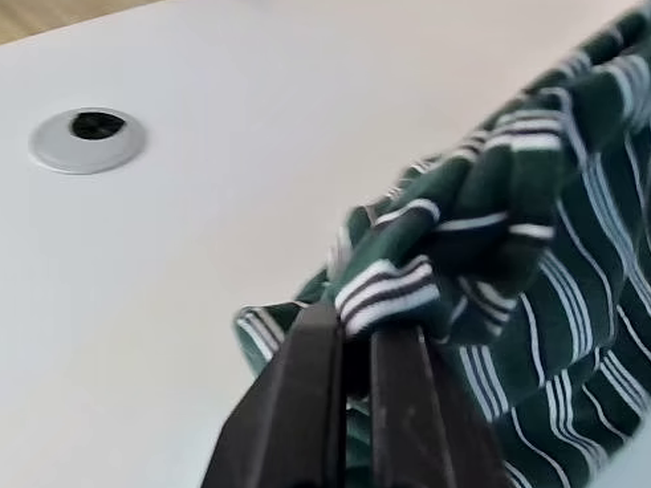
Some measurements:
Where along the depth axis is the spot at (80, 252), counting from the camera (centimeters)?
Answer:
Approximately 19.7 cm.
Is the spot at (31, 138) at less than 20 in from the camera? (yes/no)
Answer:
Yes.
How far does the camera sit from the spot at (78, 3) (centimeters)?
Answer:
Approximately 35.4 cm.
